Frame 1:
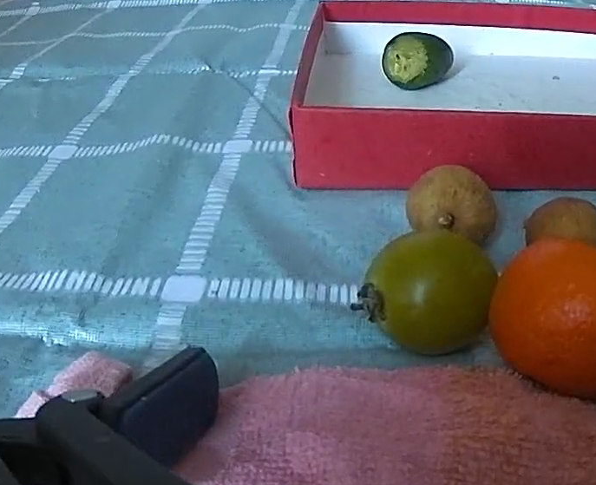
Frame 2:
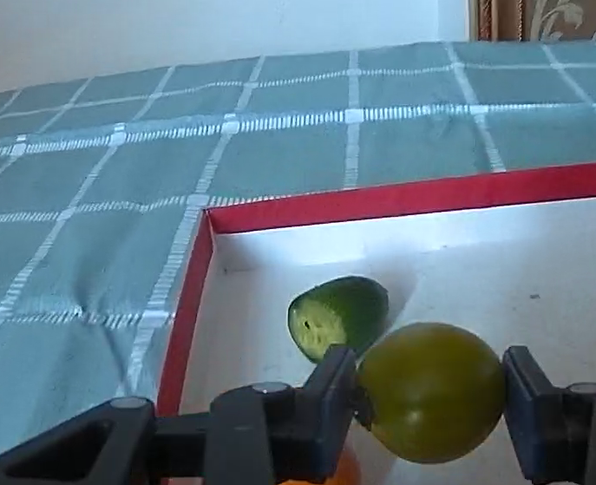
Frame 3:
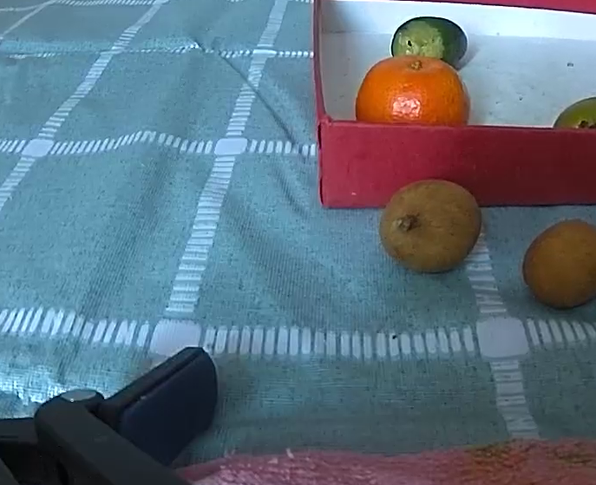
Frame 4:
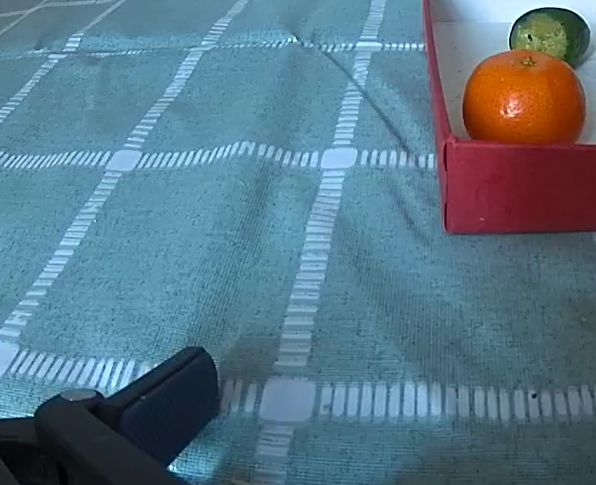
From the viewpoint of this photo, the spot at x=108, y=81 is 31.3 centimetres away.
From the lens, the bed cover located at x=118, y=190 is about 23.7 centimetres away.
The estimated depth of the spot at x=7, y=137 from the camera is 28.2 centimetres.
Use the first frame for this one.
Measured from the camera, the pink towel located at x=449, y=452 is 12.1 centimetres away.
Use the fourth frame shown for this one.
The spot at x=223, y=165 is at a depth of 23.9 centimetres.
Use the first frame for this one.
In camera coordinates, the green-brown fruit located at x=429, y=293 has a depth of 15.5 centimetres.
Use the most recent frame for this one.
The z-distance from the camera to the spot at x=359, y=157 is 23.5 centimetres.
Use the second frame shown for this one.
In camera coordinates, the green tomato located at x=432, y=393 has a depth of 12.6 centimetres.
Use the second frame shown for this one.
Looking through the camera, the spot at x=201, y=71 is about 59.3 centimetres away.
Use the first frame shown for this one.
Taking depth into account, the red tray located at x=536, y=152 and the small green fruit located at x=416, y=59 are 11.3 centimetres apart.
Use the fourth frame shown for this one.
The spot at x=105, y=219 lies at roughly 22.3 centimetres from the camera.
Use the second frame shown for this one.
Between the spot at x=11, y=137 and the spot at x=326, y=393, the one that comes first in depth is the spot at x=326, y=393.
